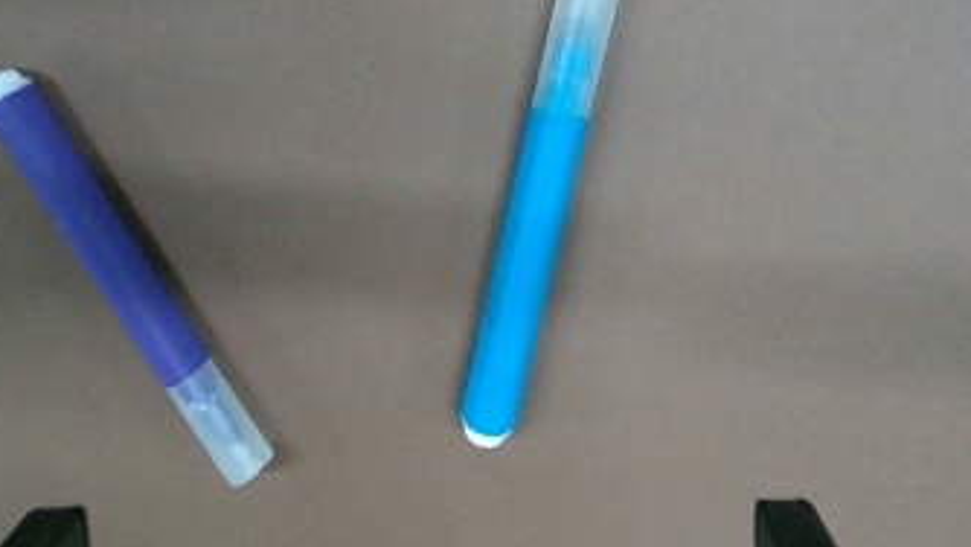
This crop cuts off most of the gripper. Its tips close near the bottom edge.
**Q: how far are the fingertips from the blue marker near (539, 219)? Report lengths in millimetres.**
Looks like 136 millimetres.

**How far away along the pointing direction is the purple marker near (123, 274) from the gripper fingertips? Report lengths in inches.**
That'd be 5.7 inches.

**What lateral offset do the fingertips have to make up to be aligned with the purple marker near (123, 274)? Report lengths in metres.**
Should be 0.090 metres to the left.

